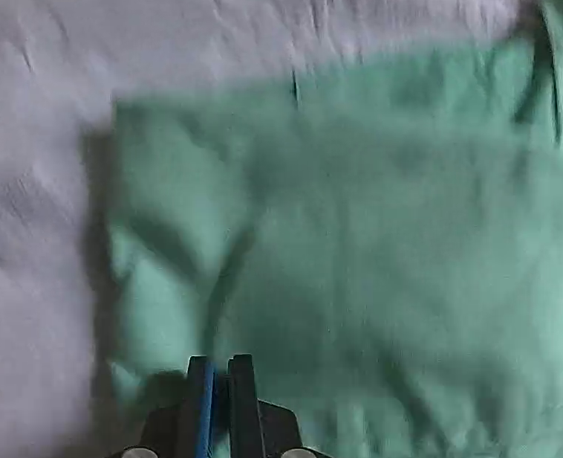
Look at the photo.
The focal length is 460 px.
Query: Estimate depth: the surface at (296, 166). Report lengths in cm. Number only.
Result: 14.5
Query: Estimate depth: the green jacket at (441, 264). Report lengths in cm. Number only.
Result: 14.5
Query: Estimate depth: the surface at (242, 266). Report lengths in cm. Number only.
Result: 13.1
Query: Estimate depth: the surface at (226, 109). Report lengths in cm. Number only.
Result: 14.8
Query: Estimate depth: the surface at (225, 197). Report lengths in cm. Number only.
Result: 13.8
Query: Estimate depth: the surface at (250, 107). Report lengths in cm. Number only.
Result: 15.0
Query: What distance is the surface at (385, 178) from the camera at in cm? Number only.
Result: 15.1
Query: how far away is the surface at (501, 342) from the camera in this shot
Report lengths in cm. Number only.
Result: 14.1
